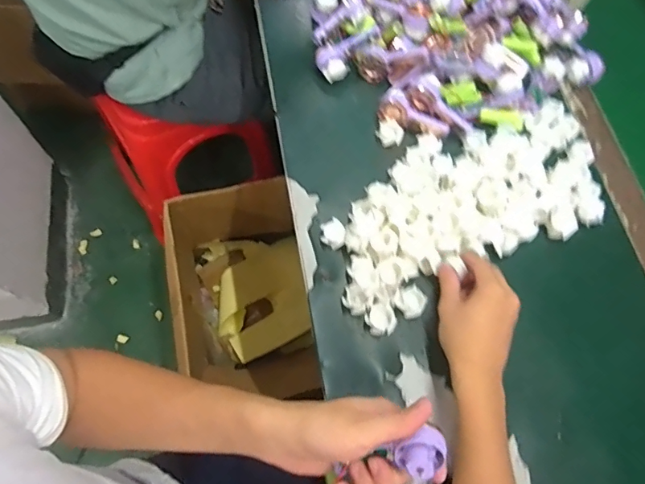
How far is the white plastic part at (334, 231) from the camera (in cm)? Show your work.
Opposite edges: (333, 217), (333, 250)
Actual size ≈ 3.9 cm
Apparent size = 250 − 217 = 33 px
Focal length ≈ 470 px
Distance = focal length × actual size ÷ apparent size = 470 × 3.9 ÷ 33 = 55.5 cm
